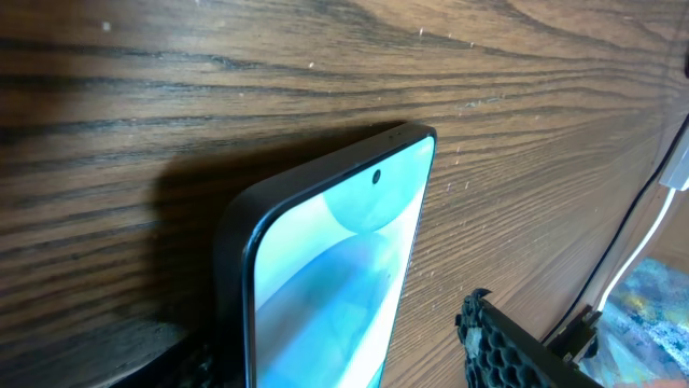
to get to the phone at (317,231), which way does the gripper go and how far on each axis
Answer:
Left 0.5 cm, up 3.4 cm, back 1.0 cm
